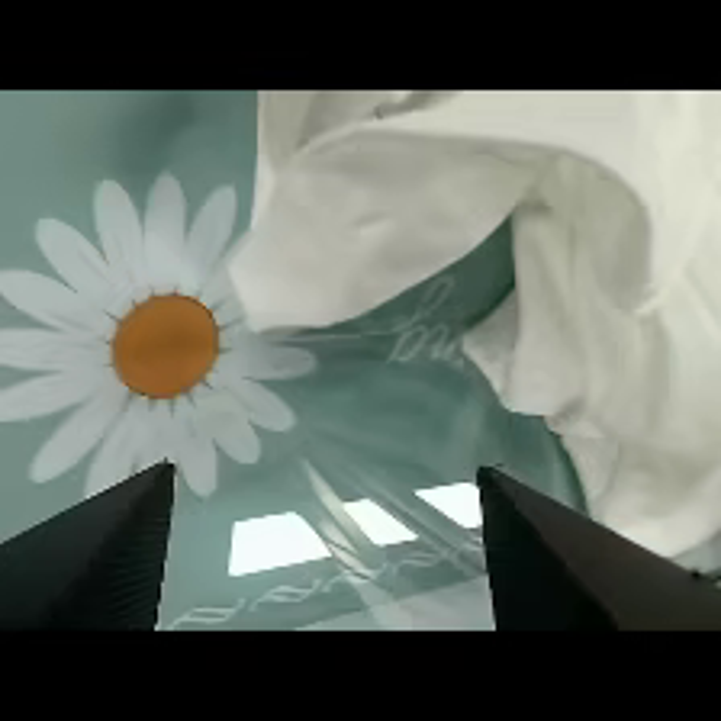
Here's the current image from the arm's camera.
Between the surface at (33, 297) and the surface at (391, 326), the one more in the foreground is the surface at (33, 297).
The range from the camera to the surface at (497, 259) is 34 centimeters.
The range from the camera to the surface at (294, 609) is 33 centimeters.
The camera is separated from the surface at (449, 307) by 33 centimeters.
